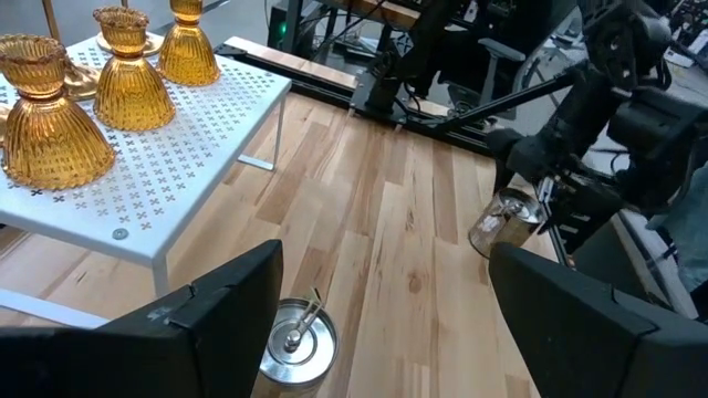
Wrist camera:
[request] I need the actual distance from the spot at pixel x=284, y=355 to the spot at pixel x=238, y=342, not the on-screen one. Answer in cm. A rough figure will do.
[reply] 23 cm
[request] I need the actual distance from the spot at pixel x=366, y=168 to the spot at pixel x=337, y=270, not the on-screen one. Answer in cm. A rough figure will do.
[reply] 24 cm
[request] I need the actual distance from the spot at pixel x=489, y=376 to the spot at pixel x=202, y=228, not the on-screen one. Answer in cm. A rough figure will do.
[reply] 40 cm
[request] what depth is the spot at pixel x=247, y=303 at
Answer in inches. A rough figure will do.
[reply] 3 in
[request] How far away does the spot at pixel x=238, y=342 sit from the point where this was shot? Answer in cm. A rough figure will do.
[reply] 8 cm
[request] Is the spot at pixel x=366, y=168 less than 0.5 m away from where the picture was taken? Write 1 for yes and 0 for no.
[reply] 0
